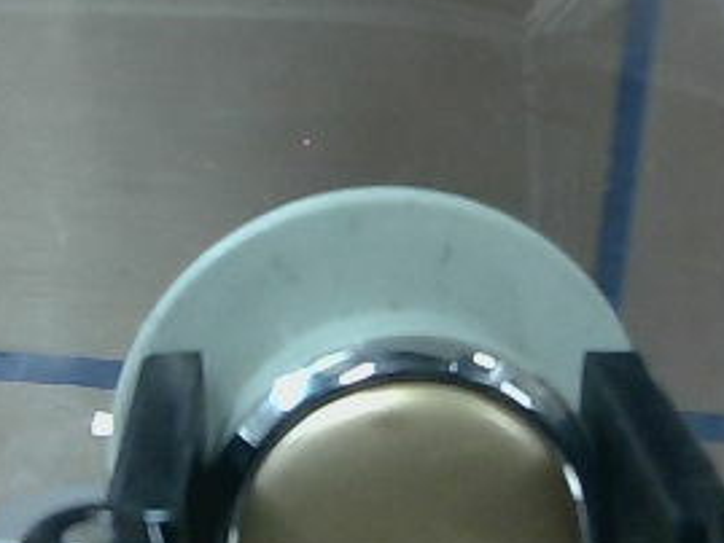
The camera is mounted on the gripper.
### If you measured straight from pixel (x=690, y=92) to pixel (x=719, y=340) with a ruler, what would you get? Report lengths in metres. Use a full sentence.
Pixel (x=719, y=340) lies at a distance from pixel (x=690, y=92) of about 0.080 m.

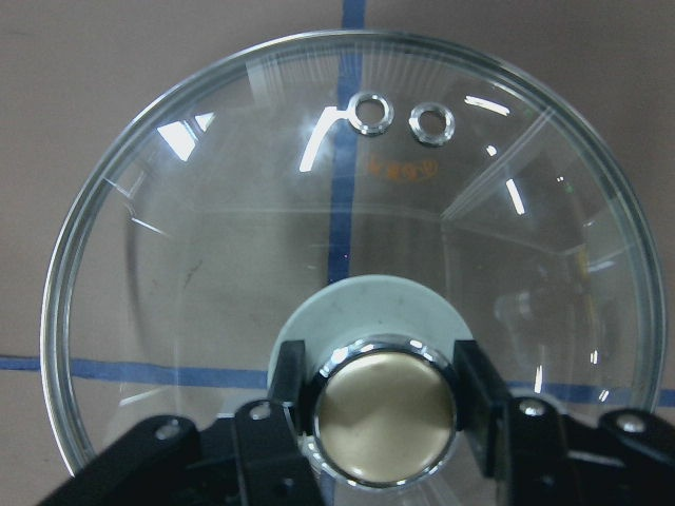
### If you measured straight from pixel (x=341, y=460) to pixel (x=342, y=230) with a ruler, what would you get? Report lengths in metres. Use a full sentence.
Pixel (x=342, y=230) lies at a distance from pixel (x=341, y=460) of about 0.113 m.

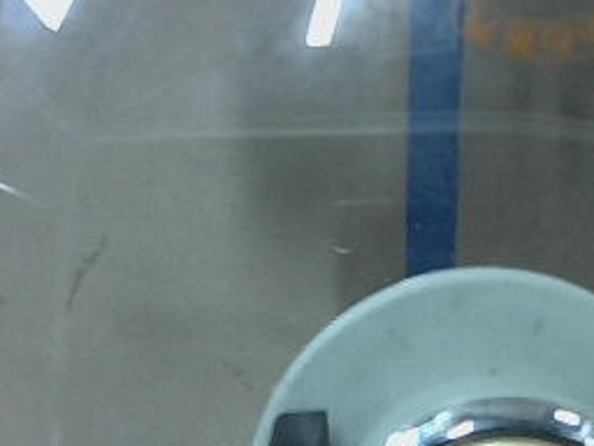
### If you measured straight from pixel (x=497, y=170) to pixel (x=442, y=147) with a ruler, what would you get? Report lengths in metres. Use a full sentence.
Pixel (x=442, y=147) lies at a distance from pixel (x=497, y=170) of about 0.012 m.

